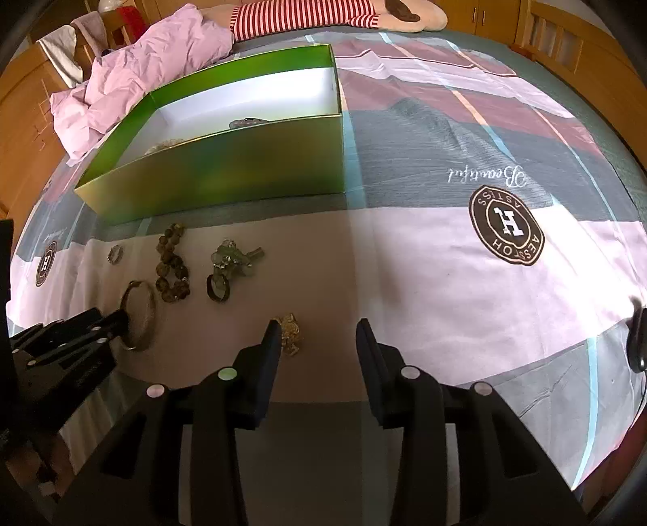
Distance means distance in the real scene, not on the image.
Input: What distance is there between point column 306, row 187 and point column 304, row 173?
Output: approx. 1.5 centimetres
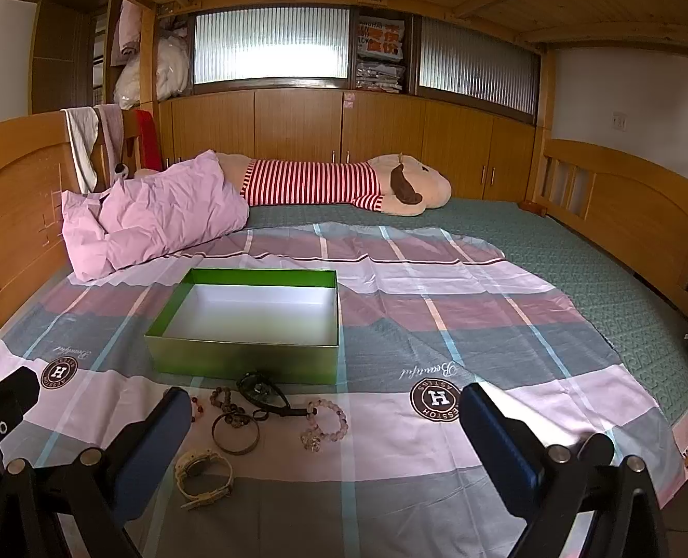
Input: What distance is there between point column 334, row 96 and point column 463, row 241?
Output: approx. 85.0 centimetres
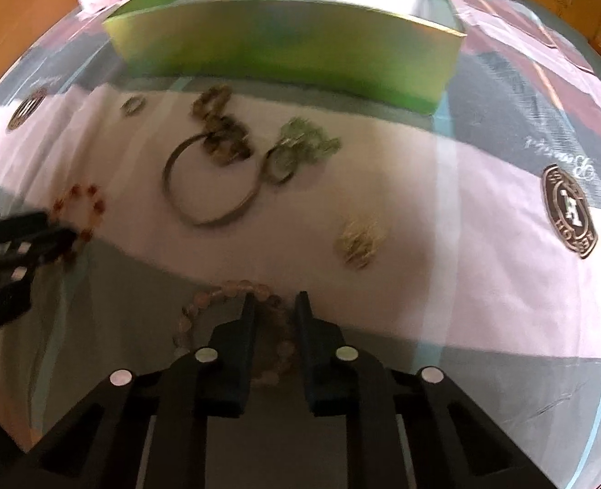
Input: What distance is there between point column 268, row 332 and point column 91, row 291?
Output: approx. 10.7 centimetres
